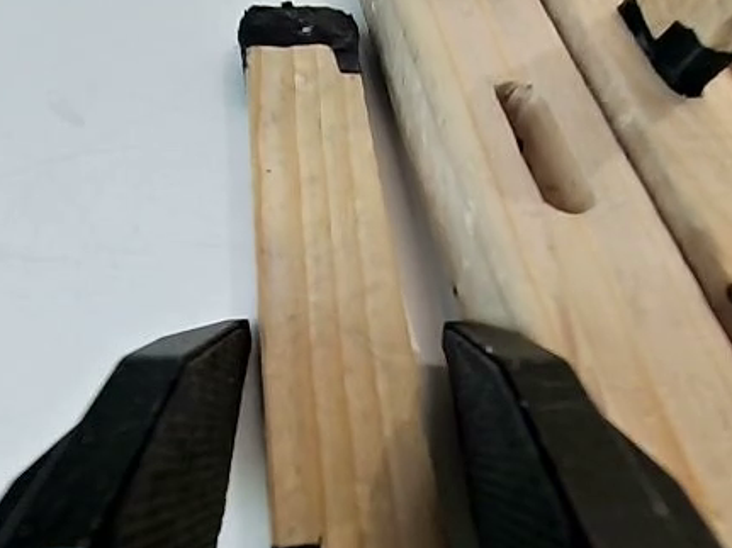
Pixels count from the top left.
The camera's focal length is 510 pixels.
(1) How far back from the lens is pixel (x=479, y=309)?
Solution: 99 mm.
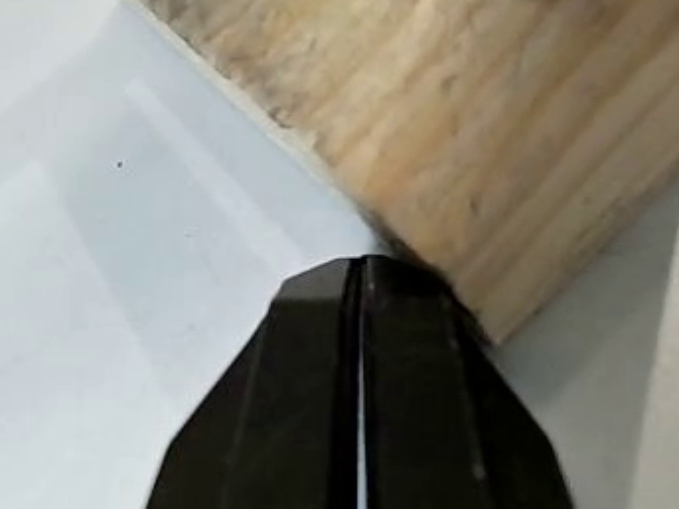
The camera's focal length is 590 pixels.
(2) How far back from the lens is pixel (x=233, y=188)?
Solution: 127 mm.
